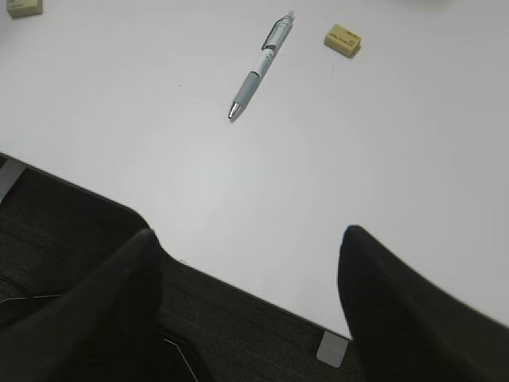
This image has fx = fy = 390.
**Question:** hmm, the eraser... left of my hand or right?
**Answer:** Right

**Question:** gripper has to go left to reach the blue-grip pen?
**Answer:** No

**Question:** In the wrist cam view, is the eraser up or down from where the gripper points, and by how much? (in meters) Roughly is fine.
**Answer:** Up: 0.03 m

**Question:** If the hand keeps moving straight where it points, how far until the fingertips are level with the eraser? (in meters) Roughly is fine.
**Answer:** 0.32 m

